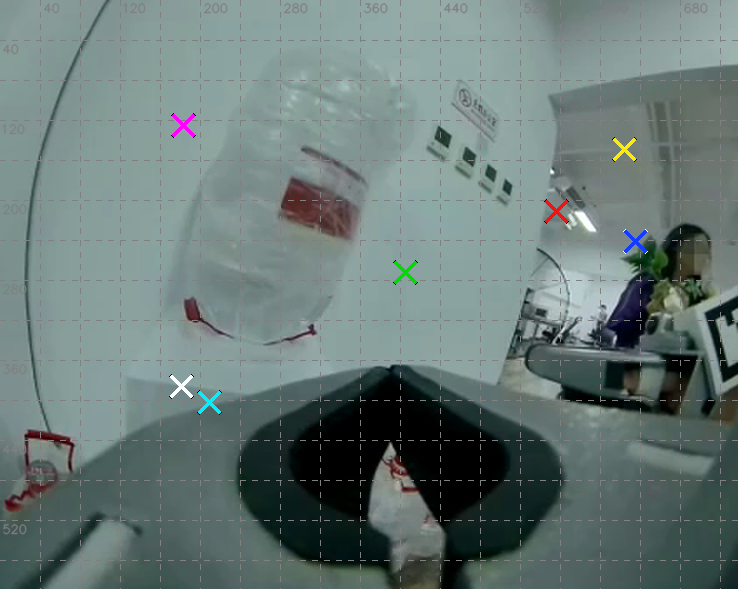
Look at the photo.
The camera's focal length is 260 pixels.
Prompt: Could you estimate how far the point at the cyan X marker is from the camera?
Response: 11.8 inches.

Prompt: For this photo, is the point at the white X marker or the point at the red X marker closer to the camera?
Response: The point at the white X marker.

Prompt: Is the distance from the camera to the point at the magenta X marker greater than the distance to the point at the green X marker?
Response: Nope.

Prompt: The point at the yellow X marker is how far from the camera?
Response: 86.3 inches.

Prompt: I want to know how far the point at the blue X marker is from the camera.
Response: 159.7 inches.

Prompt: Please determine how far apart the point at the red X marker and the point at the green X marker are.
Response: 203.0 inches.

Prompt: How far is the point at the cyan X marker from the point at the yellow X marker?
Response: 174.1 inches.

